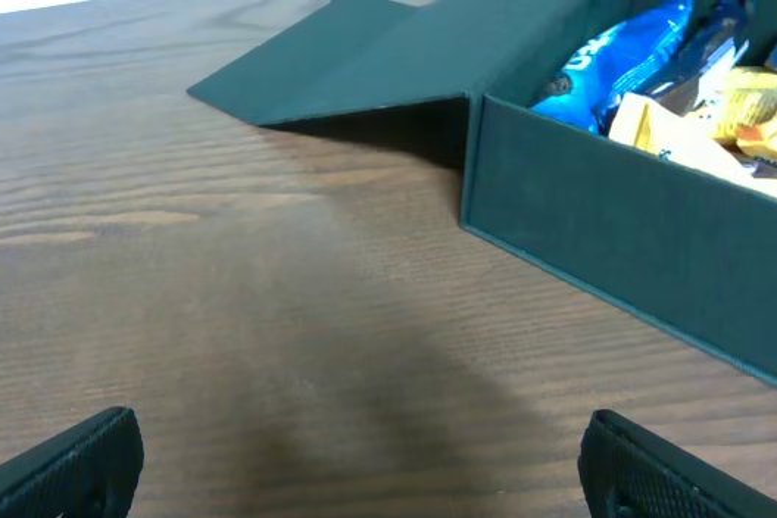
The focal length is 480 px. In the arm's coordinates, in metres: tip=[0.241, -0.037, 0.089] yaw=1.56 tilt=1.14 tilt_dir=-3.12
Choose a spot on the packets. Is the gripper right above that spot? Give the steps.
Packets: at (648, 61)
Going straight down, the gripper lands: below the image
Error right in the image: about 0.155 m
Error up in the image: about 0.214 m
Image right, in the arm's axes = (cos(yaw), sin(yaw)) = (cos(1.56), sin(1.56)) = (0.011, 1.000)
Image up, in the arm's axes = (-sin(yaw), cos(yaw)) = (-1.000, 0.011)
Move = error right * image right + error up * image up = 0.155 * (0.011, 1.000) + 0.214 * (-1.000, 0.011) = (-0.212, 0.157) m
Goal = tip + move = (0.241, -0.037) + (-0.212, 0.157) = (0.029, 0.120) m
Distance to move = sqrt((-0.212)^2 + 0.157^2) = 0.264 m
Lined up (within 0.02 m)? 0.264 >= 0.02, so no
